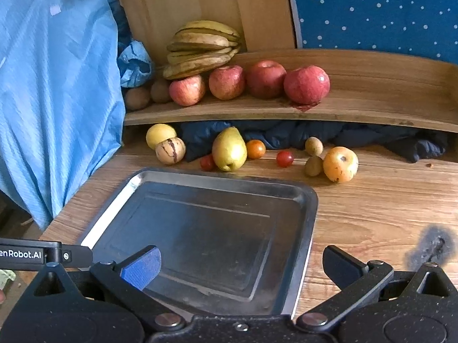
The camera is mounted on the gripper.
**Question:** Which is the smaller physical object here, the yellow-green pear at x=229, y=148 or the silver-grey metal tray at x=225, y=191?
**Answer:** The yellow-green pear

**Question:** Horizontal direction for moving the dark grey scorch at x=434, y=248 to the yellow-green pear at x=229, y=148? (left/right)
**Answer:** Left

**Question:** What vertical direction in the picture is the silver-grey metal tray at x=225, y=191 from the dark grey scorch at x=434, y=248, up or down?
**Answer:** Up

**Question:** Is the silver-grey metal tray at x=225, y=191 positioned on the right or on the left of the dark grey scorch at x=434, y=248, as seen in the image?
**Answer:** Left

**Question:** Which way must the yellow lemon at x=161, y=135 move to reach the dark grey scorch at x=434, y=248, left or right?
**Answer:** Right

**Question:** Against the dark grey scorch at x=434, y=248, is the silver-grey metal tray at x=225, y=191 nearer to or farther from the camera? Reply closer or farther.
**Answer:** Farther

